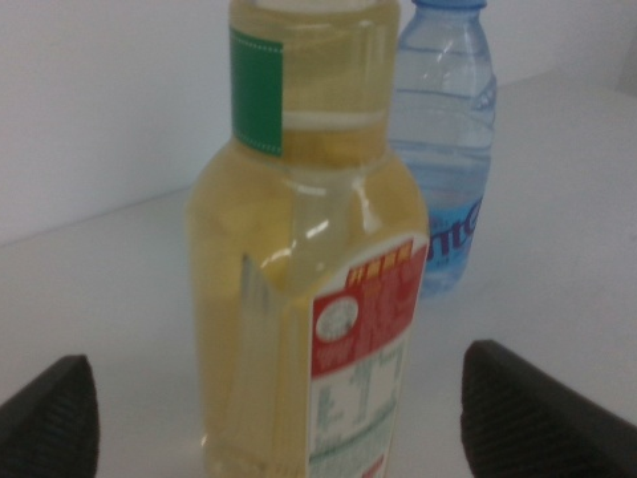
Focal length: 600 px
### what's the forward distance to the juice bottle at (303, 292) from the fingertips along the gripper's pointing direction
2.0 inches.

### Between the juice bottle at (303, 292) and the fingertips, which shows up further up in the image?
The juice bottle at (303, 292).

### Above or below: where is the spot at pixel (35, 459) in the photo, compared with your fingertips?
Below.

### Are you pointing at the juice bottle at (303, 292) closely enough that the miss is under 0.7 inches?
Yes.

